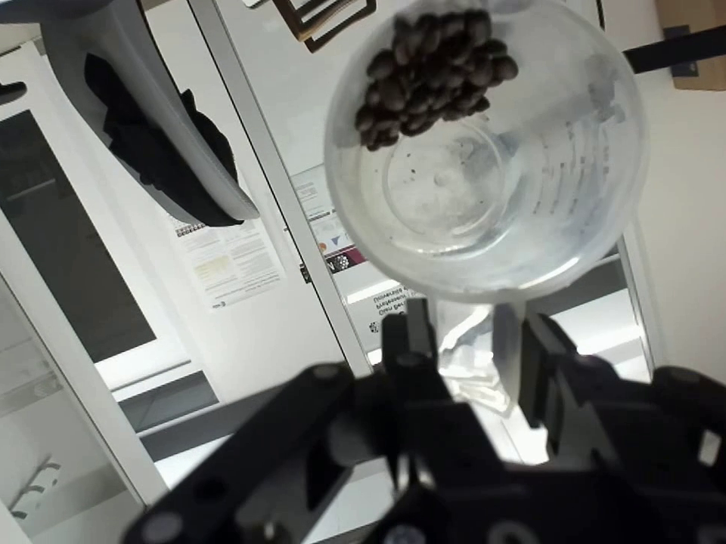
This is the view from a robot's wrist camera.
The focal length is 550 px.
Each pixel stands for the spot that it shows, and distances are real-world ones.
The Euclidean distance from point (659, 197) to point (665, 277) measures 0.43 metres.
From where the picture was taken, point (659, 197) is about 2.43 metres away.
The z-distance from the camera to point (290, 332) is 2.89 metres.
